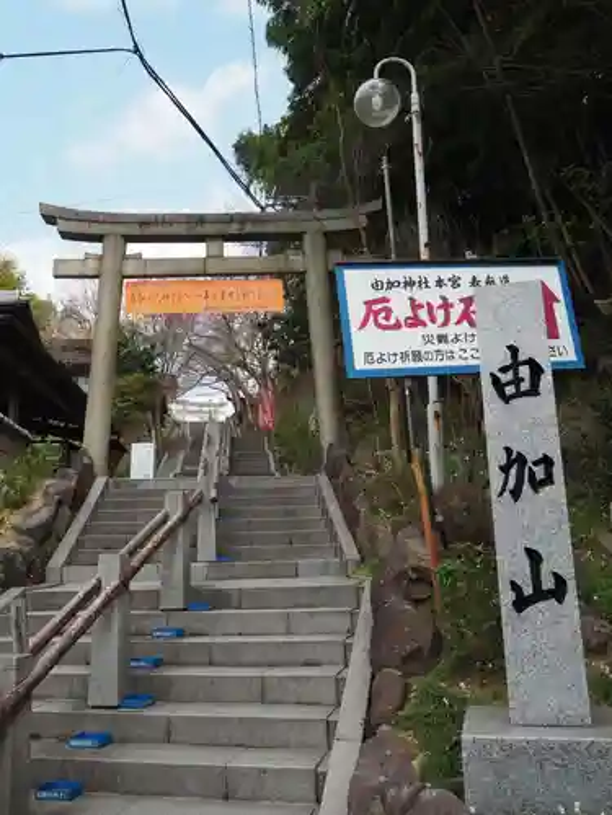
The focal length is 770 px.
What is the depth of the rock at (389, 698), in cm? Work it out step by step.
Endpoints: (383, 668), (376, 728)
Physical size ≈ 38.3 cm
Size in pixels = √((383 - 376)² + (728 - 668)²) = 60 px
Distance = focal length · physical size / size in pixels = 770 · 38.3 / 60 = 491.5 cm
